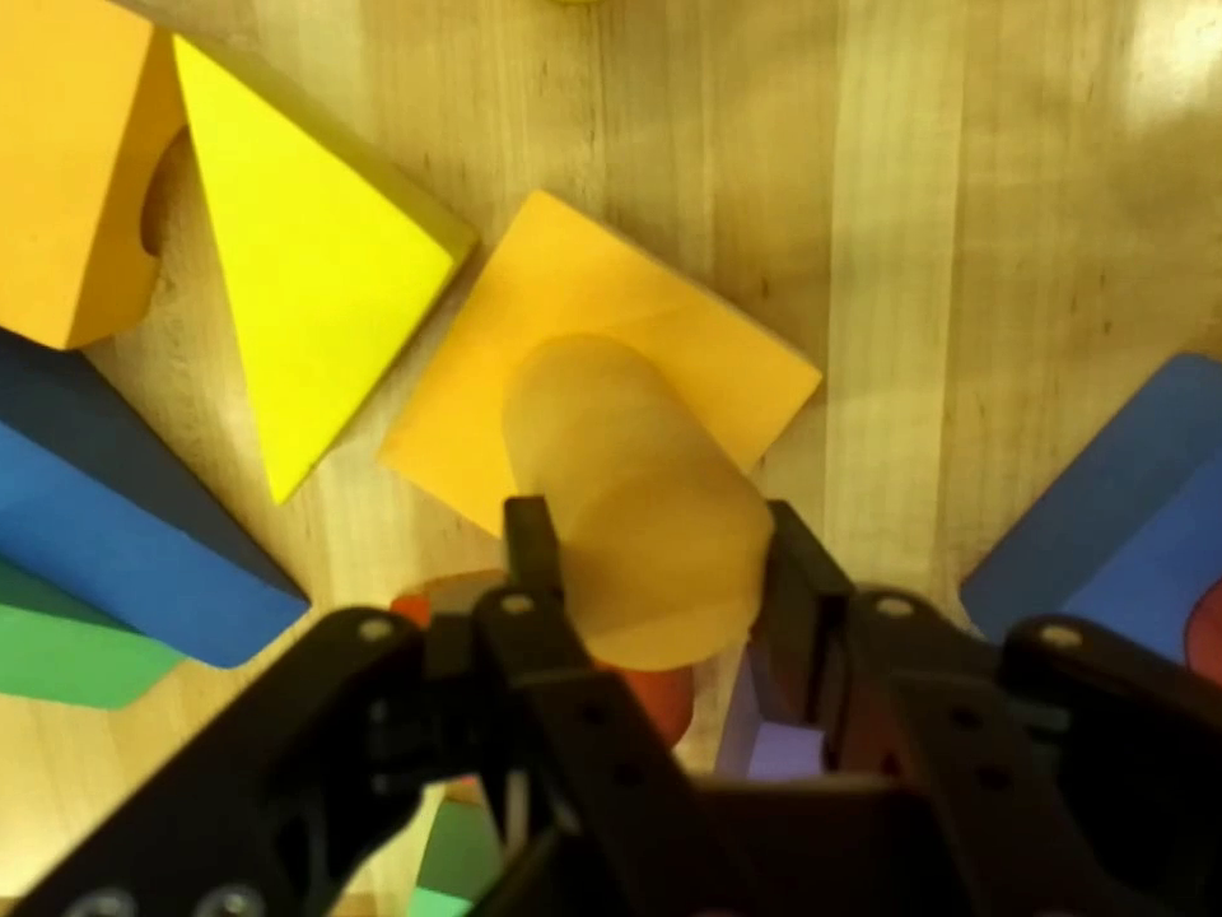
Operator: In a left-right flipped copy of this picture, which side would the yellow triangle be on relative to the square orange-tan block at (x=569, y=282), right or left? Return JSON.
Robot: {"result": "right"}
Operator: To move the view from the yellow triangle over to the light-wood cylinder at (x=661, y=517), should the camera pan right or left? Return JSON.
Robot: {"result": "right"}
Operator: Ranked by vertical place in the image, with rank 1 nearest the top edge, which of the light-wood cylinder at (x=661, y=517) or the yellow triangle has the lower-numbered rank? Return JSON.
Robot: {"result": "the yellow triangle"}
